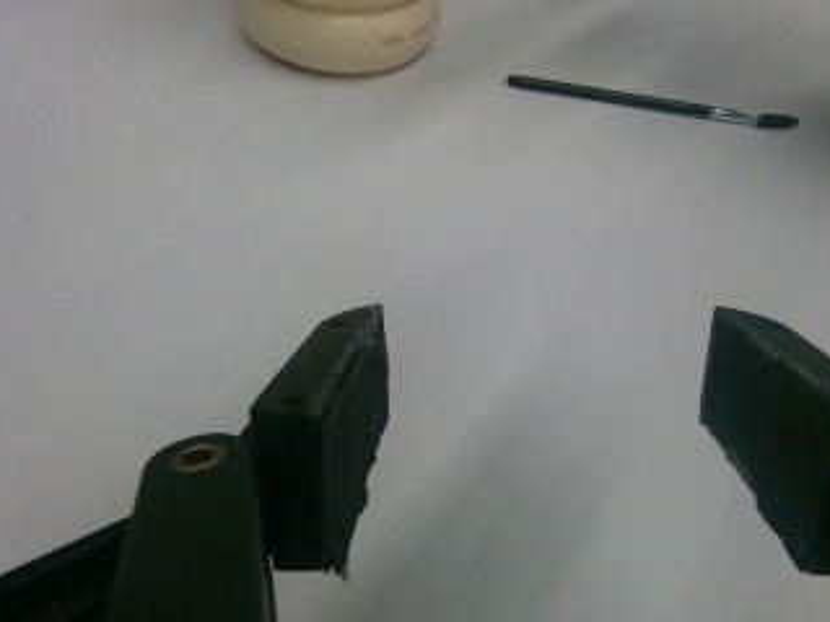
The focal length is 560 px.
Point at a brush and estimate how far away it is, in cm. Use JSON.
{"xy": [649, 102], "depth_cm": 30.7}
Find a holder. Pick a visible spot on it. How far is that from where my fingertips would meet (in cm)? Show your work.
Where the fingertips would meet: pixel (549, 343), depth ≈ 11.2 cm
Holder: pixel (338, 32), depth ≈ 25.5 cm
Ahead = object depth - fingertip depth = 25.5 - 11.2 = 14.3 cm
Right of the fingertips ≈ -8.2 cm
Down from the fingertips ≈ -13.4 cm
Distance = √(ahead² + right² + down²) = √(14.3² + (-8.2)² + (-13.4)²) = 21.2 cm
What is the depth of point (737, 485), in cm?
18.5
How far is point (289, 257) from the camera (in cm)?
20.9
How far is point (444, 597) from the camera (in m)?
0.151
